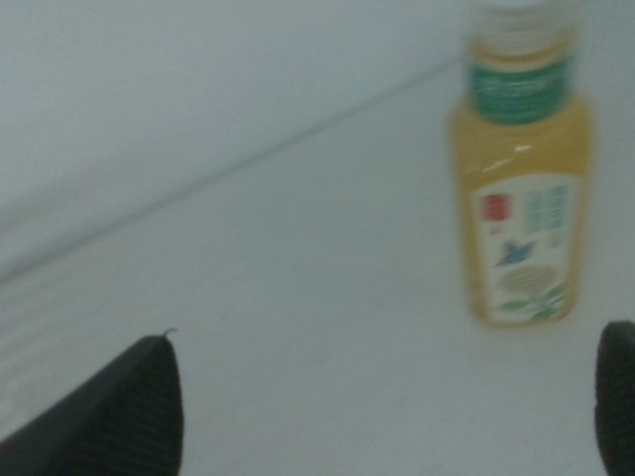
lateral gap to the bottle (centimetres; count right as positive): 5.9
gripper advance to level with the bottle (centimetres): 16.4
